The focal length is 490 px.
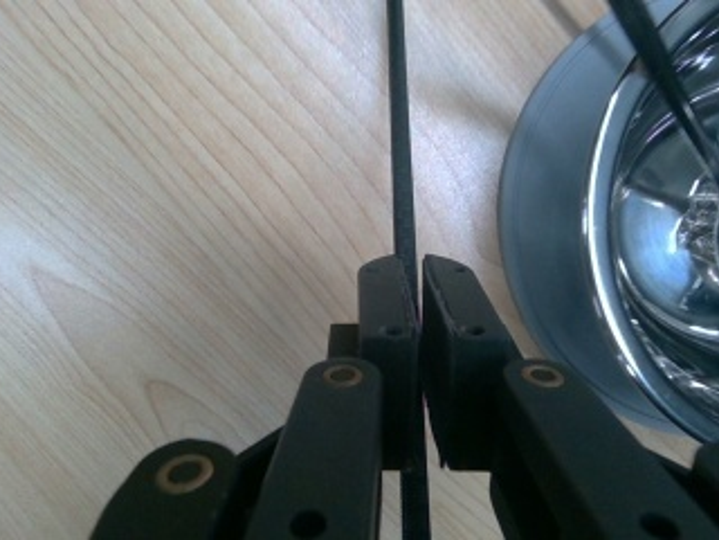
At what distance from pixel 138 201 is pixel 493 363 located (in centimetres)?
14.3

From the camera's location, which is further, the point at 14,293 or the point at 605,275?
the point at 14,293

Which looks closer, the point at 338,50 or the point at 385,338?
the point at 385,338

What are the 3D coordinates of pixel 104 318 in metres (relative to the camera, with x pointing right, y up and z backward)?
(-0.091, -0.017, -0.175)

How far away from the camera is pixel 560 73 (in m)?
0.164

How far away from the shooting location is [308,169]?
171mm

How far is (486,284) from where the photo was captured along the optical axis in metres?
0.172

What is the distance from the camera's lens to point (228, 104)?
0.556 feet

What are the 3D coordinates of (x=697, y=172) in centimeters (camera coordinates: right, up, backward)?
(11.4, 3.3, -16.2)

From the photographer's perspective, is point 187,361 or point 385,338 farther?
point 187,361

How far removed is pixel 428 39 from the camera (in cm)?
16.7

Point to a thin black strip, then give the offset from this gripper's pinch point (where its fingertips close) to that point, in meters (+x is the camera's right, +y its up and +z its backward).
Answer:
(401, 136), offset (0.004, 0.054, -0.056)

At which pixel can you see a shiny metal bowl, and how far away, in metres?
(603, 226), 0.121 metres

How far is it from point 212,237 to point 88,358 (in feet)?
0.207

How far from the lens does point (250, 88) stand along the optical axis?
0.169m

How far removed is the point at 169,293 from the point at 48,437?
7.0cm

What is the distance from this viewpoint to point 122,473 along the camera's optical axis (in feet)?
0.587

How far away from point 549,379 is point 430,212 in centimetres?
10.5

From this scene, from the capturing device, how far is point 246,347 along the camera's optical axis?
0.574 ft
